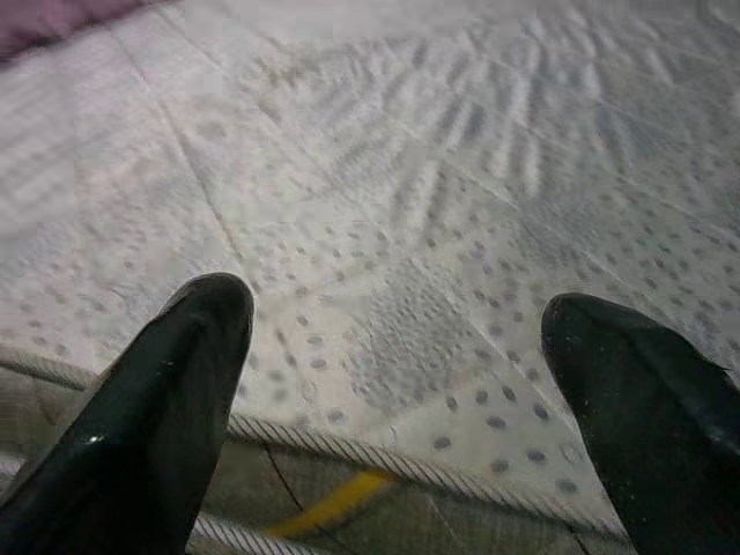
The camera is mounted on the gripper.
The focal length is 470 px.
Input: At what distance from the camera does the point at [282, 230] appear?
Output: 14.0 inches
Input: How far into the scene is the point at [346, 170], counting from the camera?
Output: 16.3 inches
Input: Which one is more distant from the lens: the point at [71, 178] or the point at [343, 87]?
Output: The point at [343, 87]
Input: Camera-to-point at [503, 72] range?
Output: 22.0 inches
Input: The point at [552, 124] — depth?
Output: 17.9 inches
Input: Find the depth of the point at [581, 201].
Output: 14.1 inches
